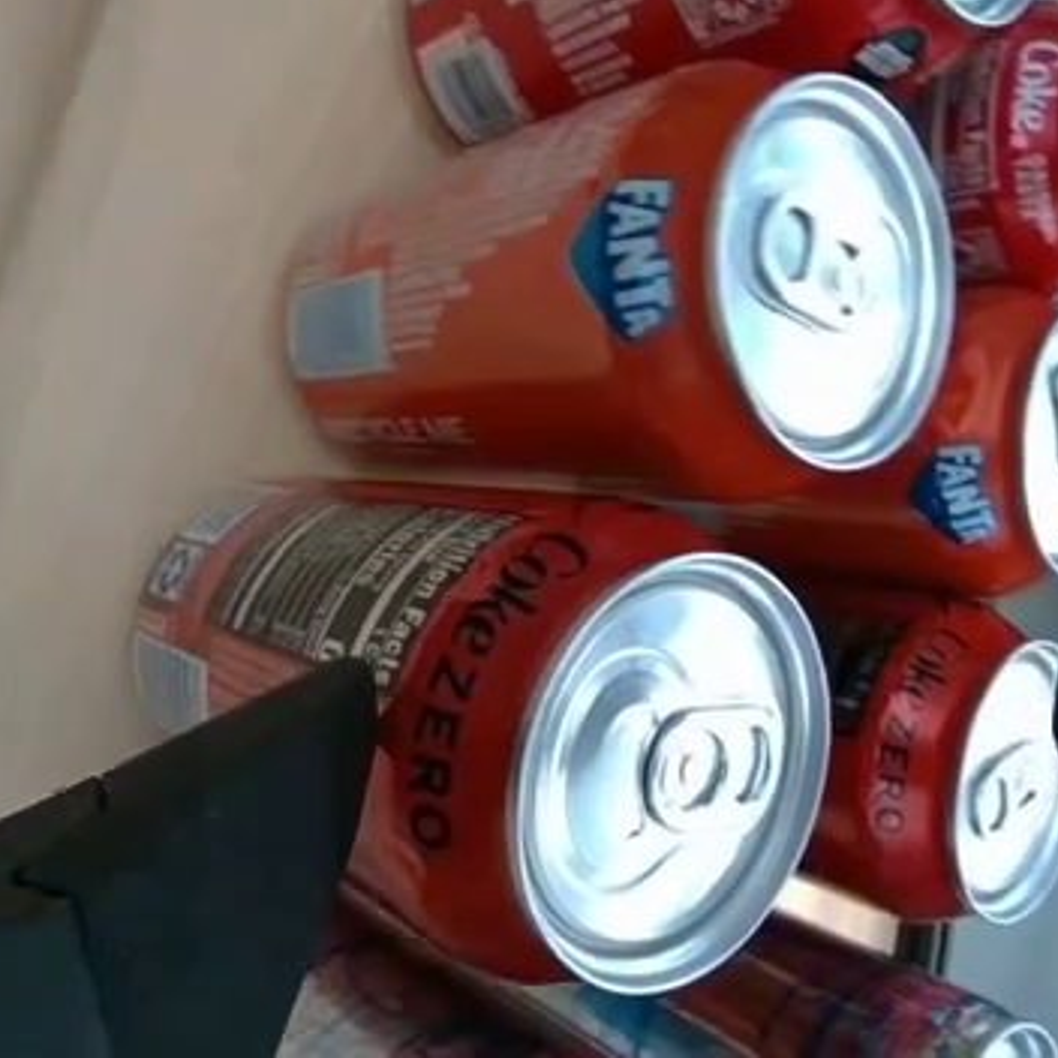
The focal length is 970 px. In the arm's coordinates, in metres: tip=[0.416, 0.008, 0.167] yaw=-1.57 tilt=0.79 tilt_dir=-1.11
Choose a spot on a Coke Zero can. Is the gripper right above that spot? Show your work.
Coke Zero can: at (554, 740)
Where the gripper would land: (682, 679)
Offset right in the picture ≈ -0.019 m
Offset up in the picture ≈ -0.004 m
Picture right, in the arm's axes = (cos(yaw), sin(yaw)) = (cos(-1.57), sin(-1.57)) = (0.001, -1.000)
Picture up, in the arm's axes = (-sin(yaw), cos(yaw)) = (1.000, 0.001)
Move = offset right × picture right + offset up × picture up = -0.019 × (0.001, -1.000) + (-0.004) × (1.000, 0.001) = (-0.004, 0.019) m
Goal = tip + move = (0.416, 0.008) + (-0.004, 0.019) = (0.412, 0.027) m
Distance to move = √((-0.004)² + 0.019²) = 0.019 m
Lined up (within 0.02 m)? 0.019 < 0.02, so yes
